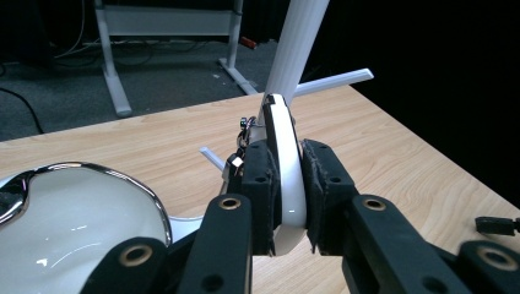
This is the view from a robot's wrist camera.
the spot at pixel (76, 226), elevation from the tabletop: 5.4 cm
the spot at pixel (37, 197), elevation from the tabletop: 8.8 cm
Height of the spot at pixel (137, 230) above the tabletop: 3.9 cm
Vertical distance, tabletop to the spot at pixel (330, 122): 0.0 cm
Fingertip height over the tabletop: 19.9 cm
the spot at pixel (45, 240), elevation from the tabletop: 5.5 cm
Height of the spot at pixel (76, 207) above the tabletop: 6.8 cm
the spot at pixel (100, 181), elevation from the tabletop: 8.9 cm
